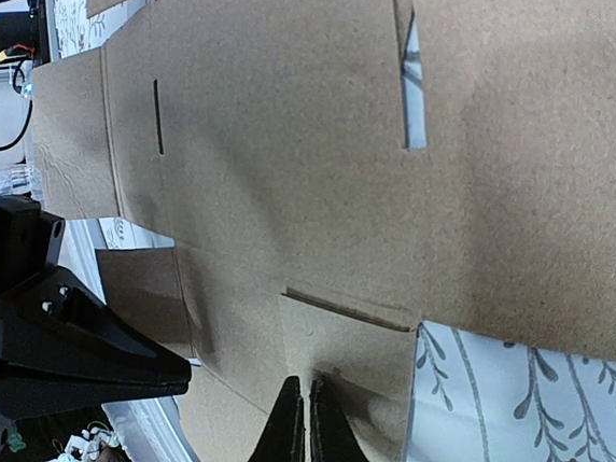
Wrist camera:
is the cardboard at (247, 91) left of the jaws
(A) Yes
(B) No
A
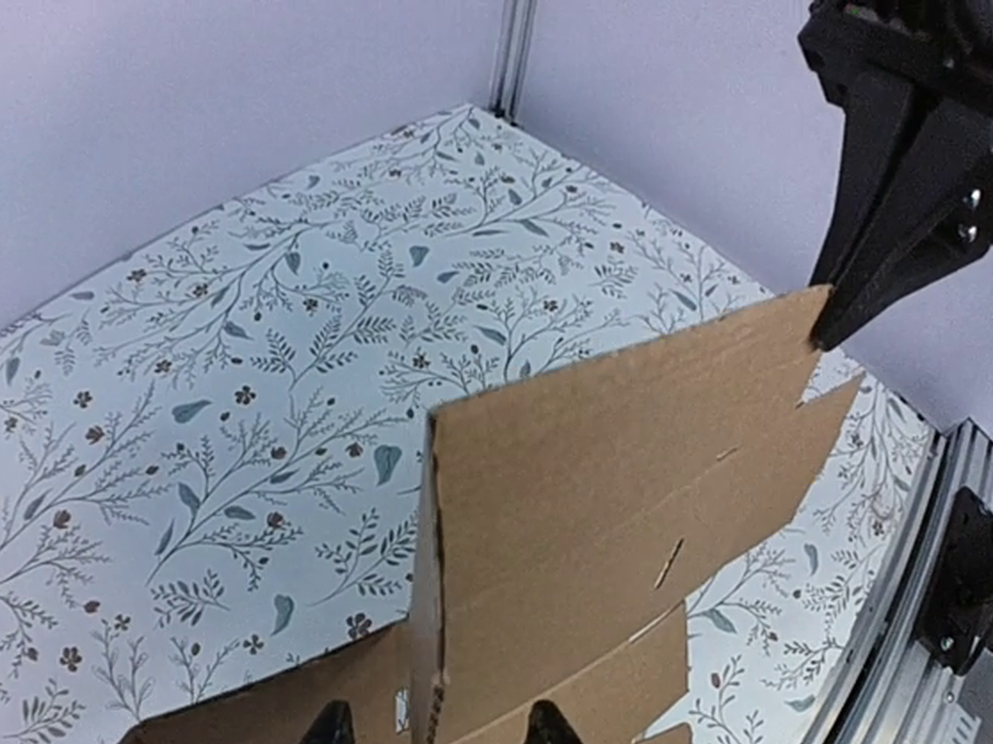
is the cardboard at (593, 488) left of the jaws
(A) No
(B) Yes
A
